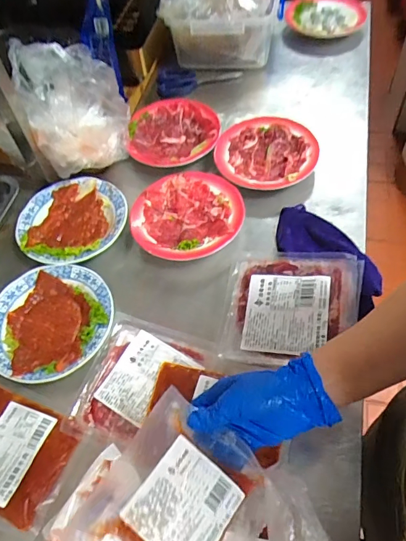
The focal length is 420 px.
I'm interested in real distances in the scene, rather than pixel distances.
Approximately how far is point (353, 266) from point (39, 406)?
0.416 metres

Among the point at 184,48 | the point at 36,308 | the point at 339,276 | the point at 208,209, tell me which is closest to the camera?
the point at 339,276

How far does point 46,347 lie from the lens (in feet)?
1.775

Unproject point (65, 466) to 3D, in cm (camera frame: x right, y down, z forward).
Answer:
(-15.2, 21.7, 46.7)

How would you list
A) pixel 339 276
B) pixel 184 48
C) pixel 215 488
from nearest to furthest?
1. pixel 215 488
2. pixel 339 276
3. pixel 184 48

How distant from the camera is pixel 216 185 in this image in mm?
649

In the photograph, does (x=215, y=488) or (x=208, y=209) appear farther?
(x=208, y=209)

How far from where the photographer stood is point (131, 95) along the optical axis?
786 mm

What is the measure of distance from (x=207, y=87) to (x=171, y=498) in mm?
744

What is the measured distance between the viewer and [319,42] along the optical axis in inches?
35.76

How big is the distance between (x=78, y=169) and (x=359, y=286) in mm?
447

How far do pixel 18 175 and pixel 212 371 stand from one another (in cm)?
49.3

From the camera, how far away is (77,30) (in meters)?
0.691

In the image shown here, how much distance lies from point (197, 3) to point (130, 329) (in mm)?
594

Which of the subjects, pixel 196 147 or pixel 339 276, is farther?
pixel 196 147

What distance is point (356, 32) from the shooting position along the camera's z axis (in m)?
0.897

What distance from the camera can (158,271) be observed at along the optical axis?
60.7 centimetres

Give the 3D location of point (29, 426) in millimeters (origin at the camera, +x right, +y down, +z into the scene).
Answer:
(-203, 183, 494)

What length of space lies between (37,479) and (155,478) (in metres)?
0.185

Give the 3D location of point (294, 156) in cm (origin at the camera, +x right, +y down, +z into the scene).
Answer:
(14.7, -18.5, 67.9)

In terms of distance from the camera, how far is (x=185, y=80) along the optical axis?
0.841 metres

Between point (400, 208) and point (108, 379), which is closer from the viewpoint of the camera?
point (108, 379)

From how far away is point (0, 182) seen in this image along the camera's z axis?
2.200 feet
